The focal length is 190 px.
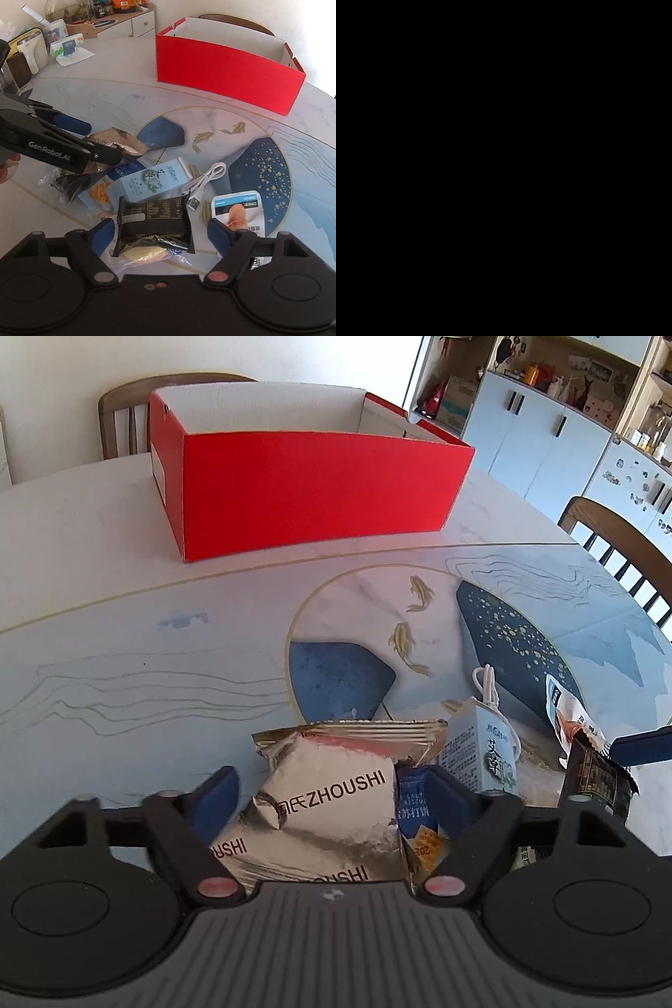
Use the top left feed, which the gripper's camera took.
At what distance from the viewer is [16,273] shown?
4.3cm

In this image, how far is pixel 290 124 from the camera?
31.9 cm

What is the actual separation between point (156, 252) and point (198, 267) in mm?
59

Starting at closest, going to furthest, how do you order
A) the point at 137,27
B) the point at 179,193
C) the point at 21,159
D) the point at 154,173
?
the point at 154,173, the point at 179,193, the point at 21,159, the point at 137,27

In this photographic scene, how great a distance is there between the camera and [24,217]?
210 mm

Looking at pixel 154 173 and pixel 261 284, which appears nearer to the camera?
pixel 261 284

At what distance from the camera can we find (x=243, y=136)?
0.961 ft

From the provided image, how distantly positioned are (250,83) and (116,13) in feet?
3.351

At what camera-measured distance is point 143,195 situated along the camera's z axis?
193mm

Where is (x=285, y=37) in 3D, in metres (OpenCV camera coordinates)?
(0.689, -0.776, 0.770)

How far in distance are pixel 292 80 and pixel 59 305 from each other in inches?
15.20

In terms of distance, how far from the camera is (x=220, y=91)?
349mm

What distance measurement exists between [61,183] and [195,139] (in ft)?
0.653

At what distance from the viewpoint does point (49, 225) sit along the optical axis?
206 millimetres

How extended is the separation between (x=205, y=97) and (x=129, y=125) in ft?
0.514

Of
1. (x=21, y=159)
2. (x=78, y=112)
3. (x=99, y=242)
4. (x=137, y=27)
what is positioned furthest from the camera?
(x=137, y=27)

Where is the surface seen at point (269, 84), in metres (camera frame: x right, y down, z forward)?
(0.185, -0.152, 0.291)

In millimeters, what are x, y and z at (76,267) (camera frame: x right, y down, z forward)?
(-35, 38, 60)

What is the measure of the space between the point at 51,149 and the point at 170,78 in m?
0.305

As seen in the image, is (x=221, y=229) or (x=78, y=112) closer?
(x=221, y=229)

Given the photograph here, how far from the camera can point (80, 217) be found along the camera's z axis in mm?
214

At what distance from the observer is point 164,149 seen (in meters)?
0.275

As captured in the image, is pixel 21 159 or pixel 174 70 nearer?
pixel 21 159
